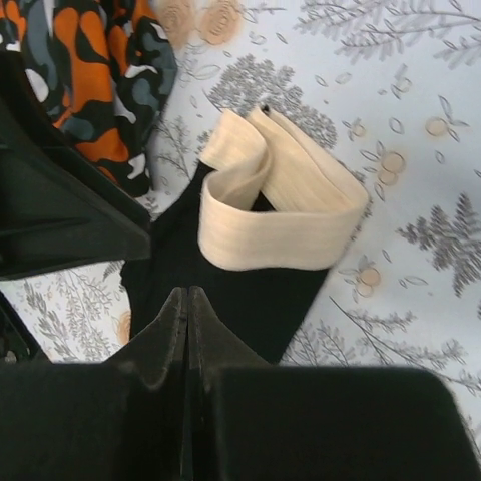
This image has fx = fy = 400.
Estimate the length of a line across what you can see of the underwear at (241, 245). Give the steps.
True size: about 10.9 cm
Endpoints: (173, 205), (318, 290)
Apparent size = sqrt((318 - 173)^2 + (290 - 205)^2) = 168 px
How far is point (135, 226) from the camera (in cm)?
20.1
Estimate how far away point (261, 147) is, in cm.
21.7
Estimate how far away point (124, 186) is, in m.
0.274
